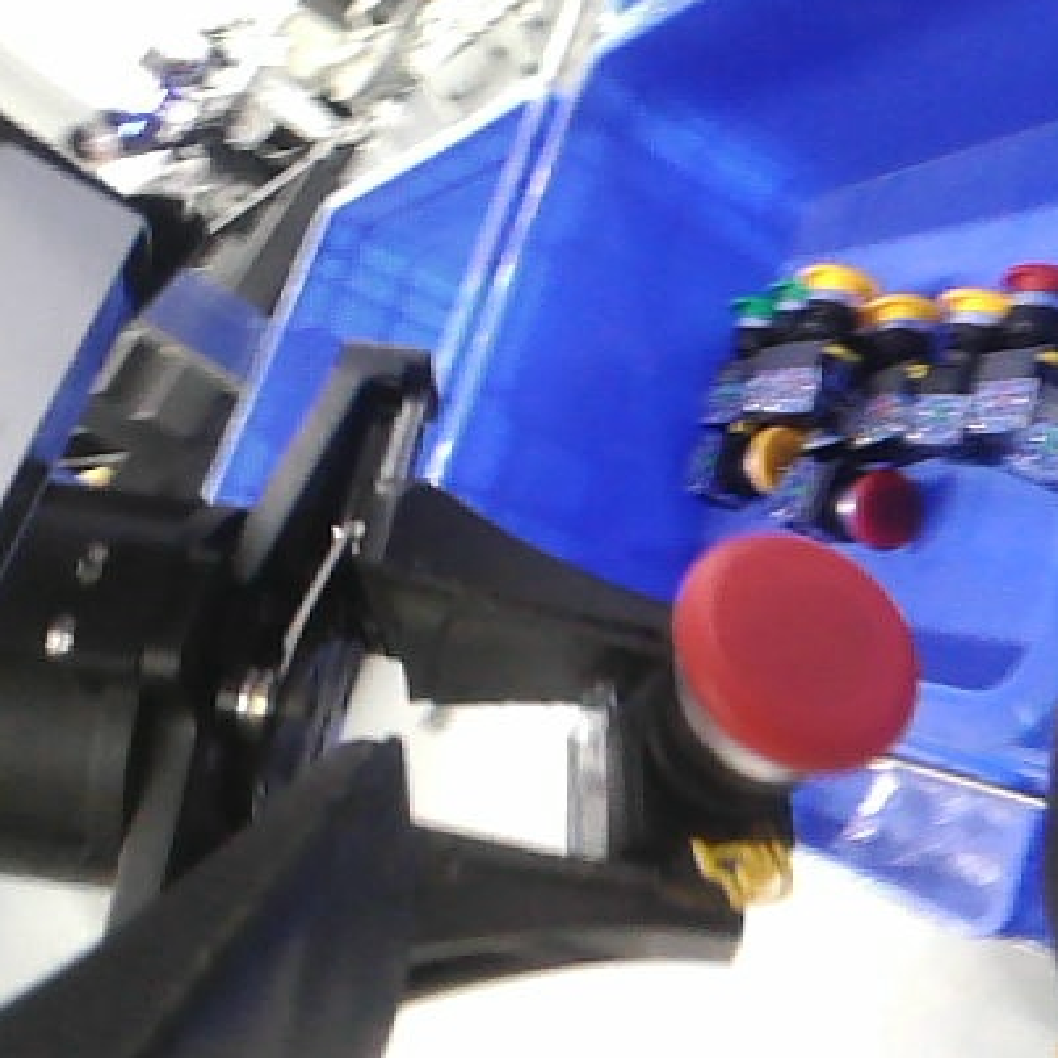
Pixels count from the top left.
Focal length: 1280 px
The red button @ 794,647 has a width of 1.4 inches.
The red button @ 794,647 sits 6.9 inches from the camera.
